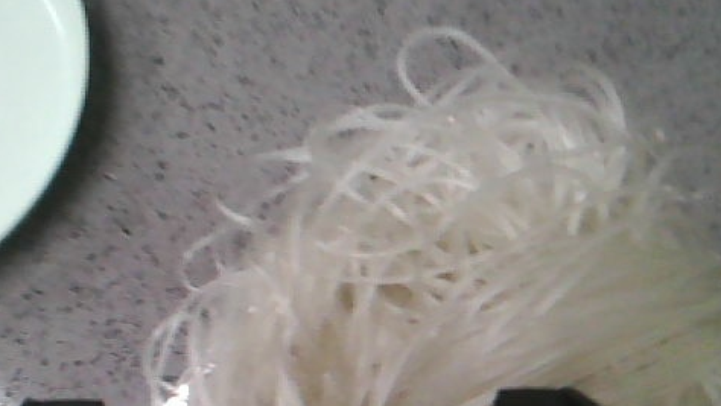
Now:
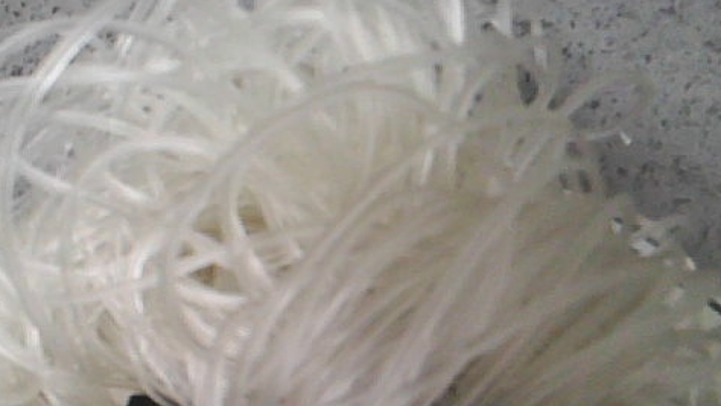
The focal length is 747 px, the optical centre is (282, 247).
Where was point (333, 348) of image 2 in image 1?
[539, 272]
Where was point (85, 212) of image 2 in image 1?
[349, 206]
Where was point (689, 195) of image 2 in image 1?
out of view
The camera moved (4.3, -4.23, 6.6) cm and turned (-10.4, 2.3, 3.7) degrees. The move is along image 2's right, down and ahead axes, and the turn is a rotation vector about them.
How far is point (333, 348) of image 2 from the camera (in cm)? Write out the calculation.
Same point in image 1: (539, 272)
Lens distortion: small
With the camera's turn undone = (539, 272) rotated by (10.4, -2.3, -3.7) degrees = (505, 120)
Disparity in y = 120 - 348 = -228 px
Pixels from centre = 120 - 247 = -127 px
Depth = (focal length × move down - pixels from centre × move ahead) / disparity = (747 × (-4.23) - (-127) × 6.6) / (-228) = (-3159.81 - (-838.2)) / (-228) = -2321.61 / (-228) = 10.2 cm
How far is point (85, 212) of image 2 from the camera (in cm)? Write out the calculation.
Same point in image 1: (349, 206)
Lens distortion: small
With the camera's turn undone = (349, 206) rotated by (10.4, -2.3, -3.7) degrees = (313, 64)
Disparity in x = 313 - 85 = 228 px
Pixels from centre = 313 - 282 = 31 px
Depth = (focal length × move right - pixels from centre × move ahead) / disparity = (747 × 4.3 - 31 × 6.6) / 228 = (3212.1 - 204.6) / 228 = 3007.5 / 228 = 13.2 cm
